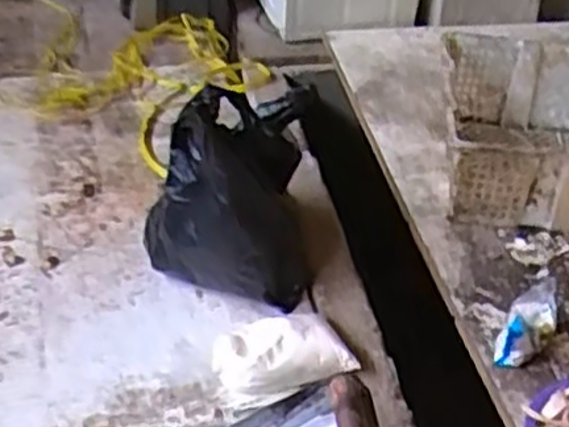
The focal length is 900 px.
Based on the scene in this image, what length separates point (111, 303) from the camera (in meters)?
1.24

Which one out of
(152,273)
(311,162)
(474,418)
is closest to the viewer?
(152,273)

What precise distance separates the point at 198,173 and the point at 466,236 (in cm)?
43.7

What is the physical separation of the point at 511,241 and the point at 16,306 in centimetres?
72.9

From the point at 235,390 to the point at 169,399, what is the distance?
82 millimetres

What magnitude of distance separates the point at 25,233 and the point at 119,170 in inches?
8.88

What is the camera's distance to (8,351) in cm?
116.0

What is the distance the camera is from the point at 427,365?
181.4 centimetres

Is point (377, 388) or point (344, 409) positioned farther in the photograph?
point (377, 388)

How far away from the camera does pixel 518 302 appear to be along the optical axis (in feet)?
3.87

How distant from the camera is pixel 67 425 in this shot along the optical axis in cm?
109.3

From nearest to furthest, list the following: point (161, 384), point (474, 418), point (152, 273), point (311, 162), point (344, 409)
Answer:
point (344, 409), point (161, 384), point (152, 273), point (311, 162), point (474, 418)

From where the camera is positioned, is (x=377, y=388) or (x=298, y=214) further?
(x=298, y=214)

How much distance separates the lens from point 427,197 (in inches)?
56.53

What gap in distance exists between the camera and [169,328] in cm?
121.5

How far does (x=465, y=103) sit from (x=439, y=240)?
375mm

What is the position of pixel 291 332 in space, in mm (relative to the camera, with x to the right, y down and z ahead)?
(10, 153, 1153)

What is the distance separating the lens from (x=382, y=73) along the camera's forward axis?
174.6cm

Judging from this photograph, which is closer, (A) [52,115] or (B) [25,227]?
(B) [25,227]

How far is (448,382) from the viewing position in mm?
1822

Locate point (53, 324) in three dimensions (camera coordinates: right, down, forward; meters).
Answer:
(-0.303, 0.146, 1.206)

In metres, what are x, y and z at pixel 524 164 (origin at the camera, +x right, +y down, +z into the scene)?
(0.357, -0.073, 1.312)

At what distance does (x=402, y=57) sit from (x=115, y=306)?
85.0 centimetres
